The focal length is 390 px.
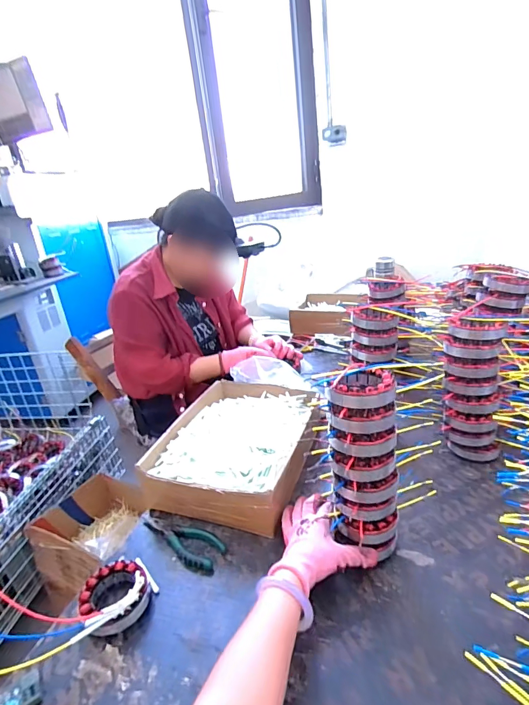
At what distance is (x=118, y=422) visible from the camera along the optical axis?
1.416 meters

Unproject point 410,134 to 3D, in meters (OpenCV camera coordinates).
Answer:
(0.604, -0.900, 1.606)

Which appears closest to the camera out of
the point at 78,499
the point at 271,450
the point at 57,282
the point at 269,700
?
the point at 269,700

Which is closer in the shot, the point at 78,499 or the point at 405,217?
the point at 78,499

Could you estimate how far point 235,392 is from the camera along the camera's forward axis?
88.2cm

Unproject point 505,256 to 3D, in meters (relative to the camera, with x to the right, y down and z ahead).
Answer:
(0.923, -0.369, 1.492)

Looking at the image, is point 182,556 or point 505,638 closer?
point 505,638

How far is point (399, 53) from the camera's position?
1.492 m

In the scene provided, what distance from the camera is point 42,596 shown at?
1064 mm

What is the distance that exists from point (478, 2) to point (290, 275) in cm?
110.8

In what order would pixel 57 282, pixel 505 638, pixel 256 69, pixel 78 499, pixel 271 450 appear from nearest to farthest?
pixel 505 638 < pixel 271 450 < pixel 78 499 < pixel 256 69 < pixel 57 282

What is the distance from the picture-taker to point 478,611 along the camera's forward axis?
459 mm

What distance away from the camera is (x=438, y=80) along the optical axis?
1471 millimetres

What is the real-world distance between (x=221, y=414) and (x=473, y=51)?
1568 millimetres

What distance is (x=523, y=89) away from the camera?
132.8 centimetres

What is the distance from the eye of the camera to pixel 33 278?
5.419 feet

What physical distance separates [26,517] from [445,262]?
5.774 ft

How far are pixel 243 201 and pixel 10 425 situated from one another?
1292mm

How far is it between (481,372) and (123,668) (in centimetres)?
65.3

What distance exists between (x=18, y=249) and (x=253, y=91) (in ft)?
3.869

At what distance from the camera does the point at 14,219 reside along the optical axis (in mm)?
1572

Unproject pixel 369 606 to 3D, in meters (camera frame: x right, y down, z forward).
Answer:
(0.130, 0.316, 0.484)
